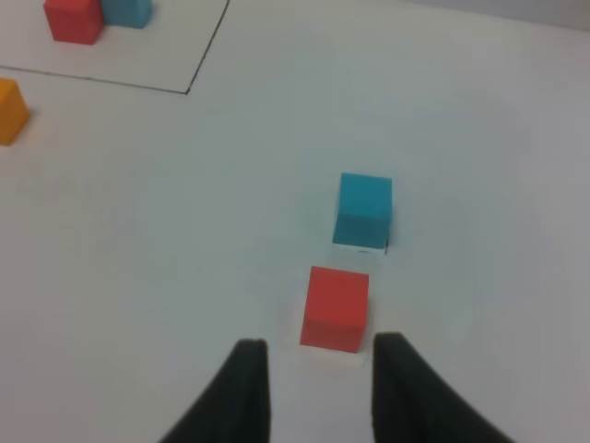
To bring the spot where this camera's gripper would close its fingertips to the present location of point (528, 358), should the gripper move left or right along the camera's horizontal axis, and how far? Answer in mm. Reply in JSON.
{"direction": "right", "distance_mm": 152}

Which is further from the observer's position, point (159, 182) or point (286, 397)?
point (159, 182)

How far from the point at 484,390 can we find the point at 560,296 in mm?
101

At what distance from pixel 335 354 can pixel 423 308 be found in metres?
0.07

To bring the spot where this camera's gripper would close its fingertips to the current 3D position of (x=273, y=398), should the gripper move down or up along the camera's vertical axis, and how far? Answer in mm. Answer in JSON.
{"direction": "down", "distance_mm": 76}

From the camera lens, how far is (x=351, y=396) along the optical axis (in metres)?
0.35

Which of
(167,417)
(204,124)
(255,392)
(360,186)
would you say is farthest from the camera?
(204,124)

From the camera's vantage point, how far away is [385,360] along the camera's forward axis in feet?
0.34

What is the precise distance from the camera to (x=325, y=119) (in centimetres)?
51.4

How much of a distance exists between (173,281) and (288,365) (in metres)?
0.10

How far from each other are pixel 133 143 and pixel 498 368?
33.7 cm

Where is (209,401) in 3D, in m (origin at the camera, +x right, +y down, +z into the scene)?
(-0.013, 0.028, 0.091)

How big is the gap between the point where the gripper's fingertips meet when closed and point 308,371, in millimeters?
246

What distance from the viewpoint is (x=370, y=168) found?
1.567 ft

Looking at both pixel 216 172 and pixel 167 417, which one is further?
pixel 216 172

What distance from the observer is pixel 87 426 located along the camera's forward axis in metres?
0.33

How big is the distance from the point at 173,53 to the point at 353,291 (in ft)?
1.11

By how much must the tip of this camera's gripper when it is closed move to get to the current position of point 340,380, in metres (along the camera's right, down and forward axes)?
(0.026, 0.068, 0.235)

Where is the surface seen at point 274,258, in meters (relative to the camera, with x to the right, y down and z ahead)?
(-0.014, 0.025, 0.411)

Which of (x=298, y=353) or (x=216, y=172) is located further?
(x=216, y=172)

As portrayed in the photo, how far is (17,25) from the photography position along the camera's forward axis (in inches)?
22.60

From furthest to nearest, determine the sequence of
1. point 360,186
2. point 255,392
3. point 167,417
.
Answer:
point 360,186, point 167,417, point 255,392

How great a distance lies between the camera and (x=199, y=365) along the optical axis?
356 mm

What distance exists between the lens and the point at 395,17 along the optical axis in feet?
2.07

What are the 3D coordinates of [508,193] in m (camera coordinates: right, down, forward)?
(0.180, -0.027, 0.467)

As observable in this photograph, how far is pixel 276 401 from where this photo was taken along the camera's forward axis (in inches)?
13.55
